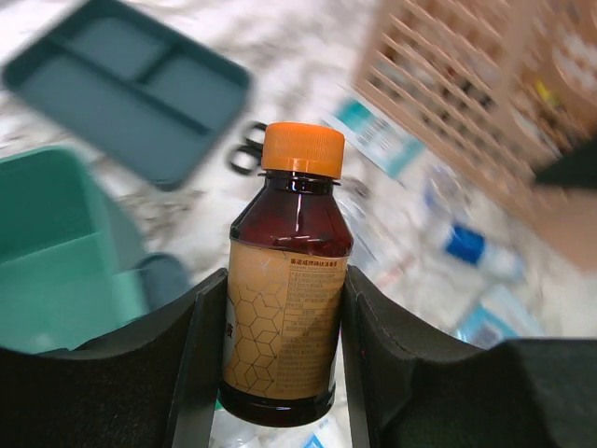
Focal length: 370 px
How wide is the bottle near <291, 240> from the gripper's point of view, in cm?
~3.7 centimetres.
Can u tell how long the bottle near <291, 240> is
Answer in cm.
~9.6 centimetres.
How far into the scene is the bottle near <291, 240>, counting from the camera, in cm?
~11.1 centimetres.
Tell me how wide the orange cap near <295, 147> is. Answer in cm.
~1.5 centimetres.
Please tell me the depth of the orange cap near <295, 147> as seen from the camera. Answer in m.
~0.116 metres.
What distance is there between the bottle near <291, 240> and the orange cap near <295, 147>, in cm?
~3.0 centimetres.
